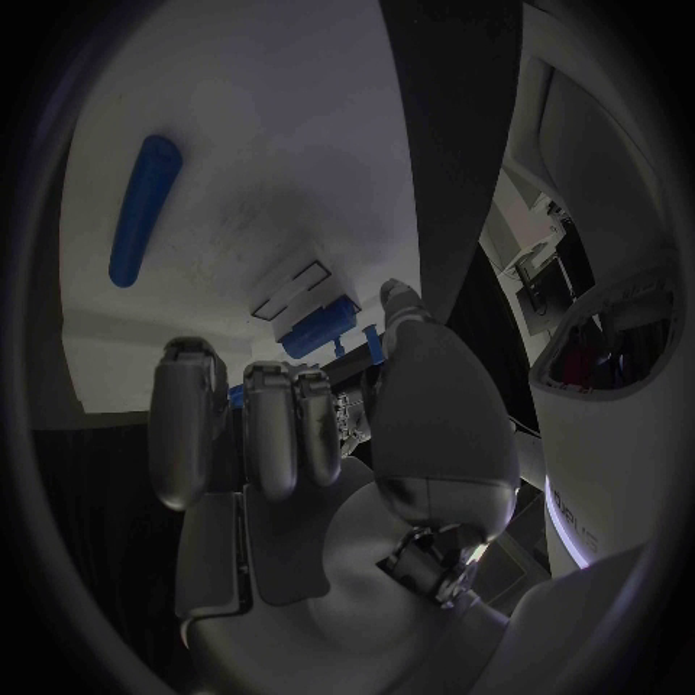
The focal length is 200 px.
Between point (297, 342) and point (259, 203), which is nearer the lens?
point (259, 203)

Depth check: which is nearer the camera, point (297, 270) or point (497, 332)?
point (297, 270)

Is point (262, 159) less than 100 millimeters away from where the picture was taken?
yes

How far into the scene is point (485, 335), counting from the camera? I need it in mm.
1081 millimeters

